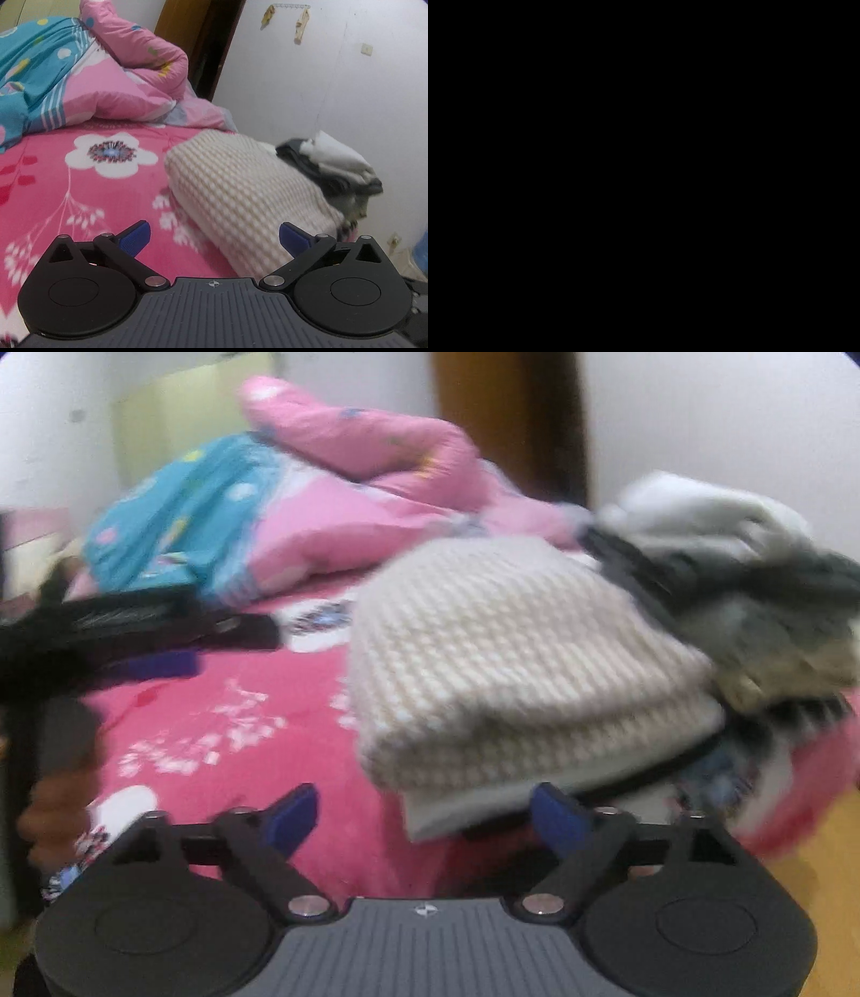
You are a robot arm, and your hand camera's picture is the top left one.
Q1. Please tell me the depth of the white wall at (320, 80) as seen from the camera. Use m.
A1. about 1.196 m

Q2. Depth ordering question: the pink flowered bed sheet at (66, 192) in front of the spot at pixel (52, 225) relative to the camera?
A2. no

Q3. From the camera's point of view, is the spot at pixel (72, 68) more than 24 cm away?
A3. yes

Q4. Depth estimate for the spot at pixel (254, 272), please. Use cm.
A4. about 20.6 cm

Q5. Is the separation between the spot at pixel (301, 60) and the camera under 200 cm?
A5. yes

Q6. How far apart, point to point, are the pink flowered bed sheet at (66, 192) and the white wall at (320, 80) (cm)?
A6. about 157.3 cm

